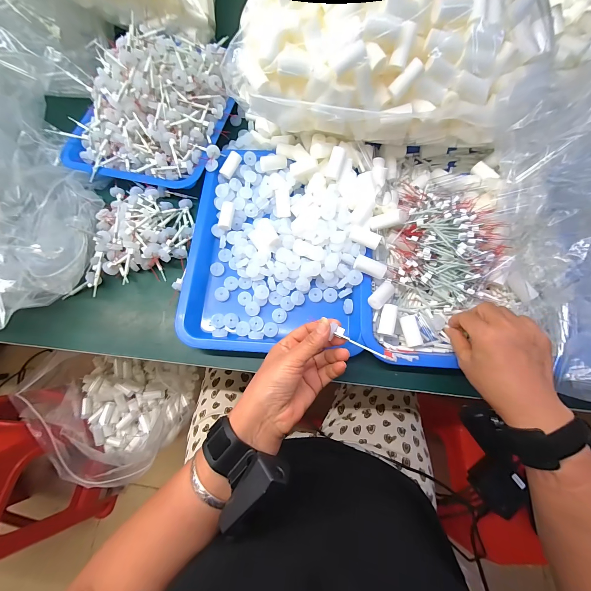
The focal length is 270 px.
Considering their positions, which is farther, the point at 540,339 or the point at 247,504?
the point at 540,339

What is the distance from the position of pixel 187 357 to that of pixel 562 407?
428 mm

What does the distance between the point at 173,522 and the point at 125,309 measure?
293 mm

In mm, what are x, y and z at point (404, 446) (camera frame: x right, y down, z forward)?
(194, 269, 475)

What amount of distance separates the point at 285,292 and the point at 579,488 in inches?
13.84

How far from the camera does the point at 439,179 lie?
407mm

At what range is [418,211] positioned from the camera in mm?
372

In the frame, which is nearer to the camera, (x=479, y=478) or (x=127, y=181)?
(x=127, y=181)

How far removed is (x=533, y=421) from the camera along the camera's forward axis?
0.252 m

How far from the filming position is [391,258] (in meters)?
0.388

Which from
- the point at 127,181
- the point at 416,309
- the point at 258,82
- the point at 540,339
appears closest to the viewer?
the point at 540,339

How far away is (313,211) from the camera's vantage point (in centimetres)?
39.3

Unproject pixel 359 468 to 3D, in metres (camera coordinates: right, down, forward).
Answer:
(0.092, 0.249, 0.385)

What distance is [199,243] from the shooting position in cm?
39.9

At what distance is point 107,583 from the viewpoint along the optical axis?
0.222 m

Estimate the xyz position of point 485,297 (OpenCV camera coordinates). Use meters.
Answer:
(0.258, 0.002, 0.363)

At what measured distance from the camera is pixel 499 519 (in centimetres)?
48.9

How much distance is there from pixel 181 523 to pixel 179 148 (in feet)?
1.573

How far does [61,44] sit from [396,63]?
61.3cm

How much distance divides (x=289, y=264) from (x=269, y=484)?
261mm

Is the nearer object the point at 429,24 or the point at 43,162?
the point at 429,24

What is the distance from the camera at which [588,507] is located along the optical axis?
22.9 centimetres

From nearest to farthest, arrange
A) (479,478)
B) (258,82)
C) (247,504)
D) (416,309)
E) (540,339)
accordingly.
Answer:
(247,504), (540,339), (258,82), (416,309), (479,478)
